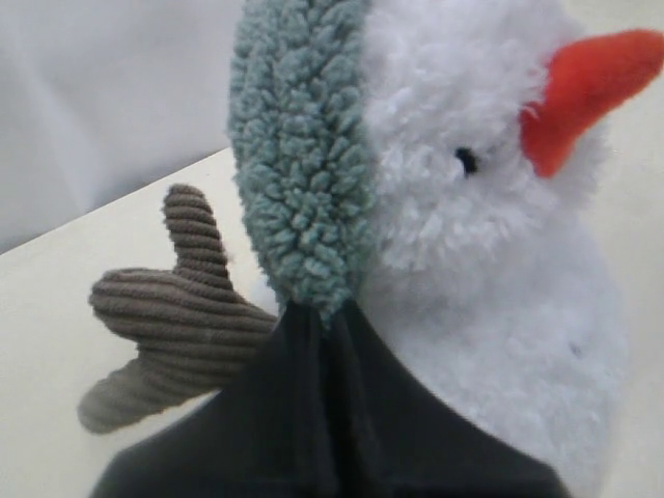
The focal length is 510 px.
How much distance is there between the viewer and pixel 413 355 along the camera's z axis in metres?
0.129

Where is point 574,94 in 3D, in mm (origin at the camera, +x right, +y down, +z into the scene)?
(51, -27, 108)

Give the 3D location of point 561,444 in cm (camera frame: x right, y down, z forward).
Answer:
(6.4, 6.0, 14.2)

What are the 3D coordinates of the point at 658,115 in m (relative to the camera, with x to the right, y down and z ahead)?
(0.278, -0.093, 0.436)

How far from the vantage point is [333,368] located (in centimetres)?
9.7

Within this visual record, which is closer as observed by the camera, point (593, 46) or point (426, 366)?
point (593, 46)

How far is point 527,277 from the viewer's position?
0.136m

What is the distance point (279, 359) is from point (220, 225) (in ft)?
0.957

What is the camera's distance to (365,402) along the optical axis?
7.4cm

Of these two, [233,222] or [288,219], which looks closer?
[288,219]

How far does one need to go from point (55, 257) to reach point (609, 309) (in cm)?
34.0

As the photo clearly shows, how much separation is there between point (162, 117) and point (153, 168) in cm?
4.4

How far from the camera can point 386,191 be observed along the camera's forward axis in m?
0.110

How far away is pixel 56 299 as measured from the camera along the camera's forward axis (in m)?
0.321

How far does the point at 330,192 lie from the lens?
0.108 m

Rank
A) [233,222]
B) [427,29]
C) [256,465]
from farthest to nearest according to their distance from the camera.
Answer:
[233,222]
[427,29]
[256,465]

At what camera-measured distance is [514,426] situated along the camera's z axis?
5.30 inches

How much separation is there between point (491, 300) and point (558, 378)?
0.031 m

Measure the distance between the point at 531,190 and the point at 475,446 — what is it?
7.5 cm

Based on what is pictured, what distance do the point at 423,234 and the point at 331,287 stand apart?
0.024 meters

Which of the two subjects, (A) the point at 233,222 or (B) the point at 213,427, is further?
(A) the point at 233,222

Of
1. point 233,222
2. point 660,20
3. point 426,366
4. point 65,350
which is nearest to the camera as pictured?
point 426,366

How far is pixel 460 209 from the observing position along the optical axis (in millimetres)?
114
